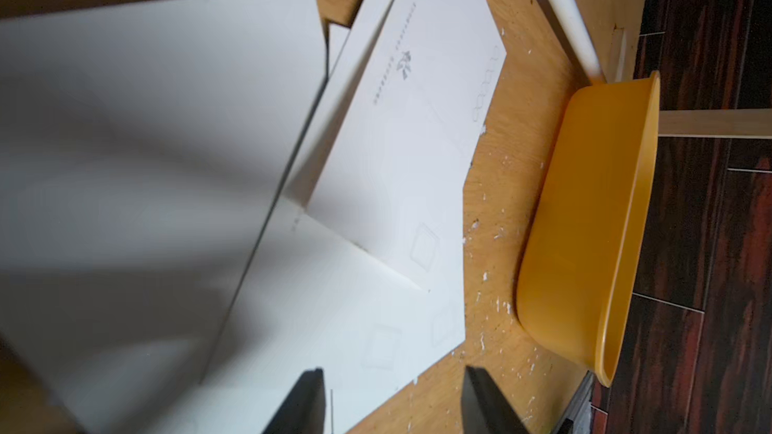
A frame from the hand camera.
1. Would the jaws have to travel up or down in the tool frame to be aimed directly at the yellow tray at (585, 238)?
down
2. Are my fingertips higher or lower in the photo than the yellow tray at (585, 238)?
lower
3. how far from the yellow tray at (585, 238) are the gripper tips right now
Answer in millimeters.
approximately 214 millimeters
